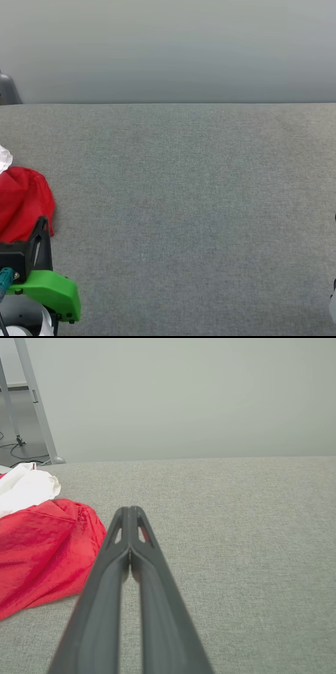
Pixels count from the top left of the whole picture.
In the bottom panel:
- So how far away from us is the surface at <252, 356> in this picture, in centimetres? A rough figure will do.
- Around 53 centimetres.
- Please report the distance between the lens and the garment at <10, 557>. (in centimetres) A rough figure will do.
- Close to 20 centimetres.
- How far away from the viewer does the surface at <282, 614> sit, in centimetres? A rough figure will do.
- Depth: 22 centimetres.
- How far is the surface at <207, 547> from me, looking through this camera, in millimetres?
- I'd estimate 280 millimetres.
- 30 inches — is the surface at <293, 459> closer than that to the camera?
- yes
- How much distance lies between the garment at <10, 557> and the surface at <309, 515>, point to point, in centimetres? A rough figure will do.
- Approximately 36 centimetres.
